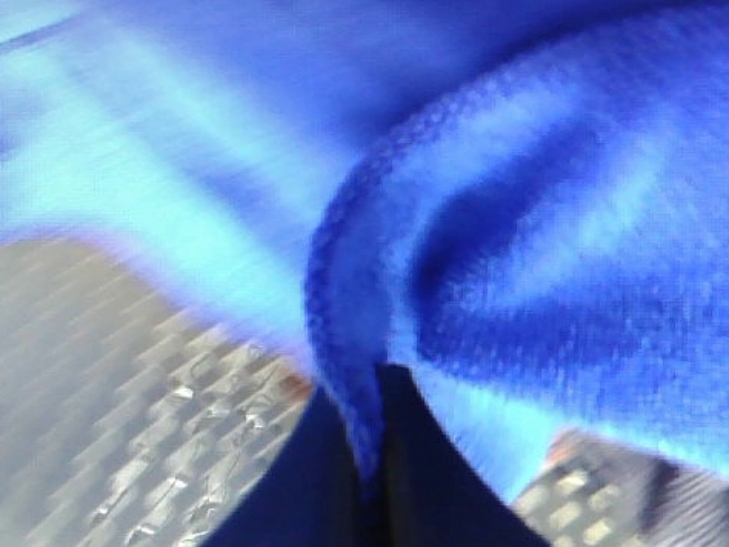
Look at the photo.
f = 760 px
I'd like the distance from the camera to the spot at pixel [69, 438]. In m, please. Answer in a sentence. As far as I can tell, the spot at pixel [69, 438] is 0.209 meters from the camera.
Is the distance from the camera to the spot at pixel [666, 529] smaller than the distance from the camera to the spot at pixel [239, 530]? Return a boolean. false
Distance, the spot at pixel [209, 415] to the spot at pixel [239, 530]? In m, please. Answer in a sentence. The distance separating the spot at pixel [209, 415] and the spot at pixel [239, 530] is roughly 0.152 meters.
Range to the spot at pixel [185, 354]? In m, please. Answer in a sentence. The distance between the lens and the spot at pixel [185, 354] is 0.227 meters.
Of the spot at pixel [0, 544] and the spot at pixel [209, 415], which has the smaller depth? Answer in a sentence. Of the two, the spot at pixel [0, 544] and the spot at pixel [209, 415], the one nearest the camera is the spot at pixel [0, 544].
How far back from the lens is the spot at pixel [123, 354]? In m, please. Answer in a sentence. The depth of the spot at pixel [123, 354] is 0.222 meters.
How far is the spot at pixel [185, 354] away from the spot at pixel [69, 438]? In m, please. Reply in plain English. Straight-line distance, the spot at pixel [185, 354] to the spot at pixel [69, 438]: 0.038 meters.
